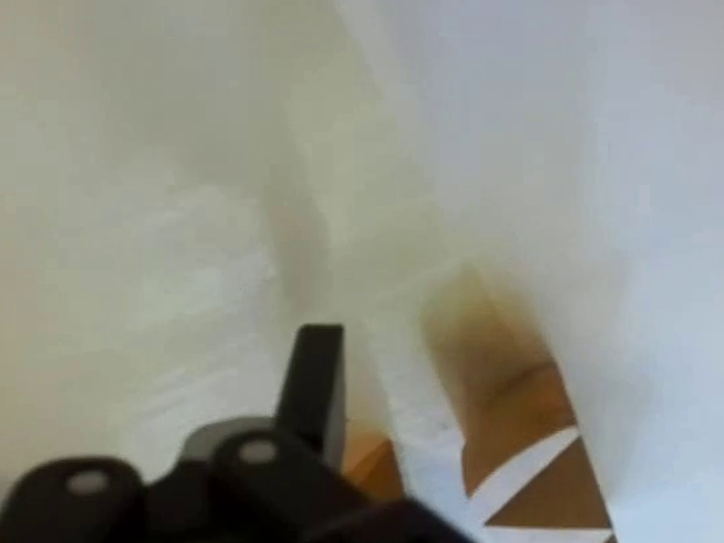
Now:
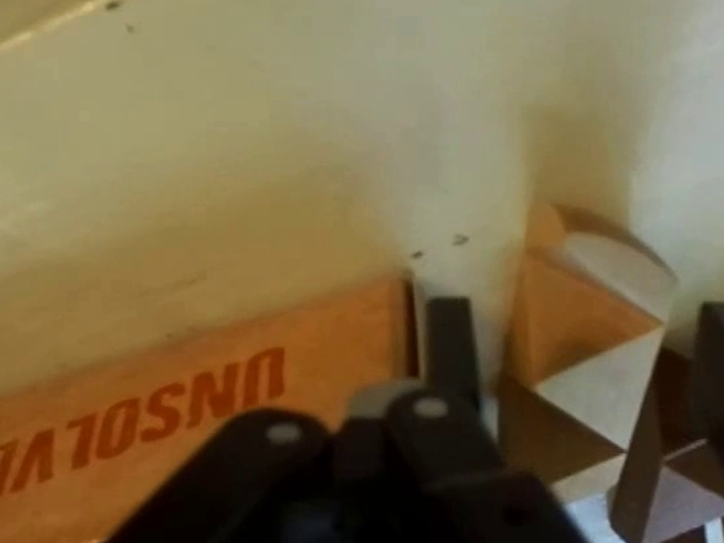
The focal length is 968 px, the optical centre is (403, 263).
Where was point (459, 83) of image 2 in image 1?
out of view
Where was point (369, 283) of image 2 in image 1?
out of view
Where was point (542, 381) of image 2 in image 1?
out of view
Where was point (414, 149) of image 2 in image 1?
out of view
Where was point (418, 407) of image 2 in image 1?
on the gripper
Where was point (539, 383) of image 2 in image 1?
out of view
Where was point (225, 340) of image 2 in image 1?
out of view
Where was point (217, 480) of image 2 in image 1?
on the gripper
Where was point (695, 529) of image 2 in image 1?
out of view
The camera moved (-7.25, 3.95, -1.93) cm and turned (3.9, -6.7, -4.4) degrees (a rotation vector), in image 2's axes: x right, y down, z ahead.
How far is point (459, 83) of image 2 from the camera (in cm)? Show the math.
Match in image 1: out of view, so can't triangulate
Estimated depth ≈ 17.5 cm
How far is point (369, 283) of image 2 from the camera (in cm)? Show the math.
Match in image 1: out of view, so can't triangulate
Estimated depth ≈ 20.1 cm
